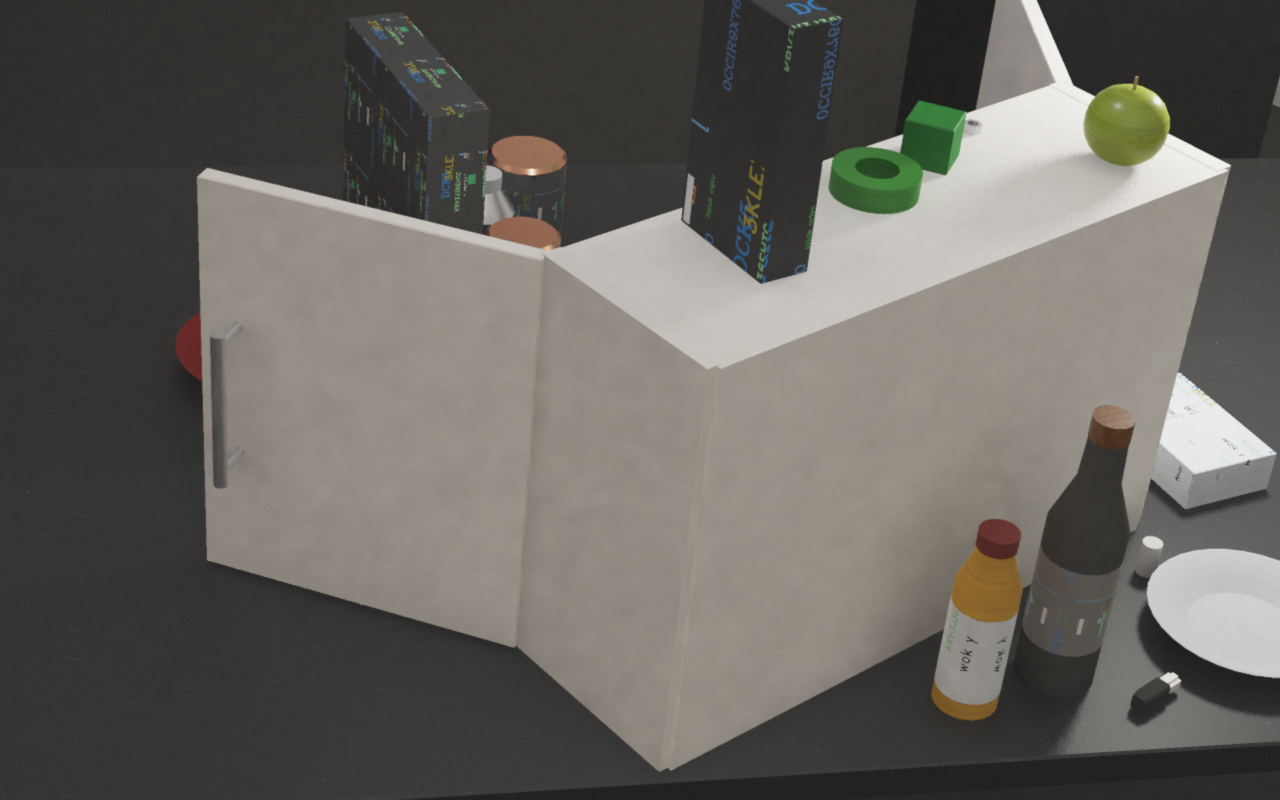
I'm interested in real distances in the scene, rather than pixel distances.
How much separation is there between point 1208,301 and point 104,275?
1.046 meters

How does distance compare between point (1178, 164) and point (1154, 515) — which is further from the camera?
point (1154, 515)

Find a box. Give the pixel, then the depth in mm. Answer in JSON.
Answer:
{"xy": [1207, 451], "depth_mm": 1901}

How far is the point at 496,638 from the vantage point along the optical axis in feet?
5.469

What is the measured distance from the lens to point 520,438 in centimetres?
156.5

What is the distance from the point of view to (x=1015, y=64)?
1.926 meters

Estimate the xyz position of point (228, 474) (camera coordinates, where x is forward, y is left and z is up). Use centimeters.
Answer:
(167.0, 30.4, -5.5)

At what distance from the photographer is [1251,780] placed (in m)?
2.568

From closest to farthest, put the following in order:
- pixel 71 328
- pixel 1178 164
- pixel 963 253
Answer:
pixel 963 253, pixel 1178 164, pixel 71 328

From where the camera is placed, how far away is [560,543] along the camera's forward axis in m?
1.582

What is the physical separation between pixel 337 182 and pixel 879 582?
0.844m

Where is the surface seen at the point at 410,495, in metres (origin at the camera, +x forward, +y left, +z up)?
(1.624, 0.165, -0.068)

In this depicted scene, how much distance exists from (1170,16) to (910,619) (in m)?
1.668

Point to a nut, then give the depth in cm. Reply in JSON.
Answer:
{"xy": [972, 127], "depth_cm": 169.0}

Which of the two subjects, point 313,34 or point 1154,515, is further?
point 313,34

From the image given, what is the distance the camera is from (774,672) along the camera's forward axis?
63.05 inches

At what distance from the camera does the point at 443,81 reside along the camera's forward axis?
5.894ft

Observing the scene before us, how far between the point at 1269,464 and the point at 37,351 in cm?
105.5

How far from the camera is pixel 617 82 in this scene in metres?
3.952
